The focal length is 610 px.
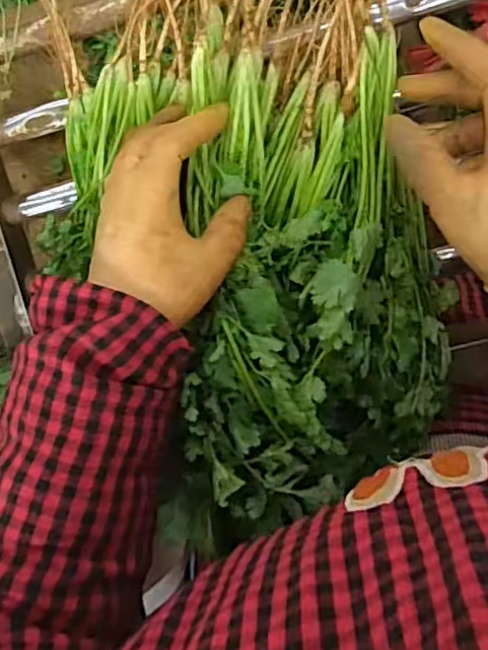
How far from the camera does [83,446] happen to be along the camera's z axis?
1.079 feet

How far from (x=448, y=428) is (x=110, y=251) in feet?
0.844

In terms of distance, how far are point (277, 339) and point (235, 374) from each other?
3.4cm

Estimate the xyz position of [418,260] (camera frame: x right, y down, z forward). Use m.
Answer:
(0.115, -0.048, 0.411)

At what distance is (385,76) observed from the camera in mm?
351

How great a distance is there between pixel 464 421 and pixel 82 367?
0.262 m

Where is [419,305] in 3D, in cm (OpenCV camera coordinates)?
(11.4, -1.8, 41.3)

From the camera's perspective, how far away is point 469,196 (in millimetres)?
301

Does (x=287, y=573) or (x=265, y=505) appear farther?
(x=265, y=505)

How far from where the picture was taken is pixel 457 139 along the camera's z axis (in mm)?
355

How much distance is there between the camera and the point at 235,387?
0.380 m

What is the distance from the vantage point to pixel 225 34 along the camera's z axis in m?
0.362

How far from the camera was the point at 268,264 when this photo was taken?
1.266 feet

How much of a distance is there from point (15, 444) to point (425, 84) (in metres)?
0.300

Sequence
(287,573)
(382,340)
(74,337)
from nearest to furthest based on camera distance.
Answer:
(287,573) → (74,337) → (382,340)

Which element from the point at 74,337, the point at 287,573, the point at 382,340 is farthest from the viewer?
the point at 382,340

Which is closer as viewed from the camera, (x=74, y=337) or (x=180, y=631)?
(x=180, y=631)

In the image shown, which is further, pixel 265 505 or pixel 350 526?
pixel 265 505

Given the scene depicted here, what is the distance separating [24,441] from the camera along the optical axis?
33.4 cm

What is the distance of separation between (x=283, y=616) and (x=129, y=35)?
336 millimetres

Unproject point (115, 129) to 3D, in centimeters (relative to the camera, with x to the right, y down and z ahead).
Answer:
(-8.8, -13.4, 39.1)

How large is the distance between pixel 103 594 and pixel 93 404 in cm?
9.3

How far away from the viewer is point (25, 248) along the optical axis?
463 millimetres
